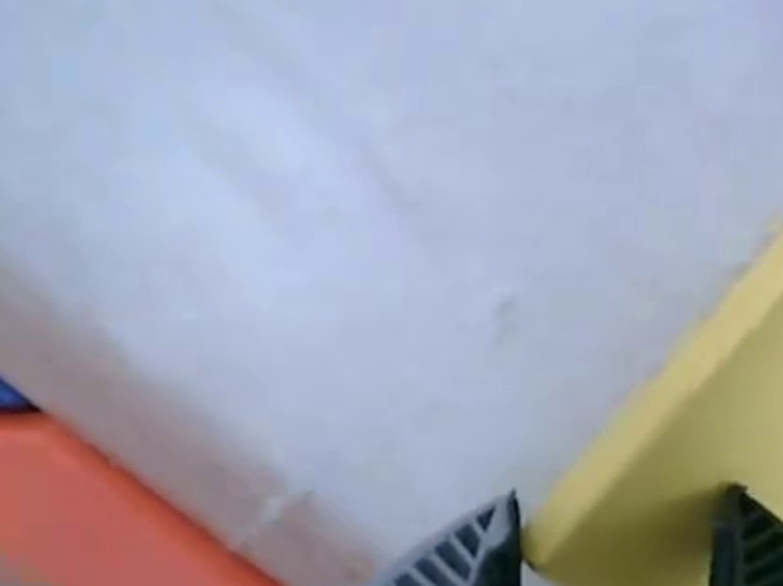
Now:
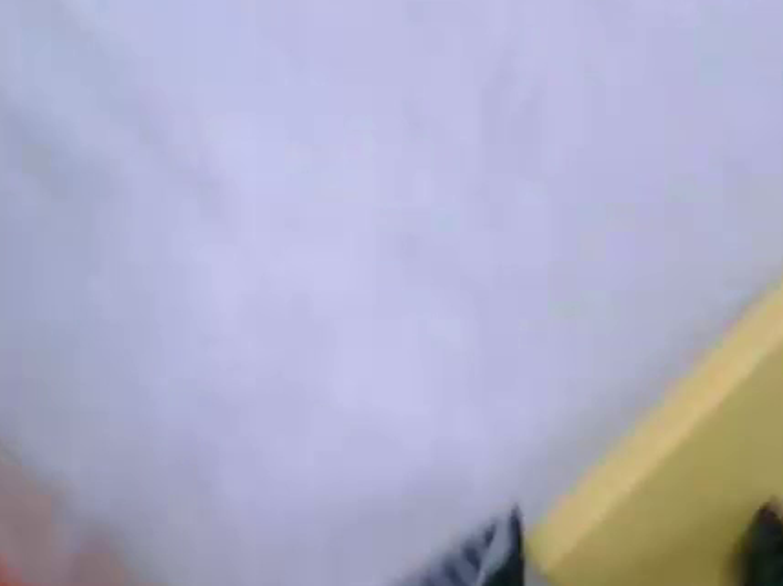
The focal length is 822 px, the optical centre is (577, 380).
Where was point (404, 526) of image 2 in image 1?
hidden
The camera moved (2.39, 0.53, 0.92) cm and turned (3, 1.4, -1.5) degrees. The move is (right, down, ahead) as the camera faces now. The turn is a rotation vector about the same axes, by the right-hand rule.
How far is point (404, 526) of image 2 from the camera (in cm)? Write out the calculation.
Same point in image 1: hidden, so can't triangulate
Depth ≈ 12.6 cm
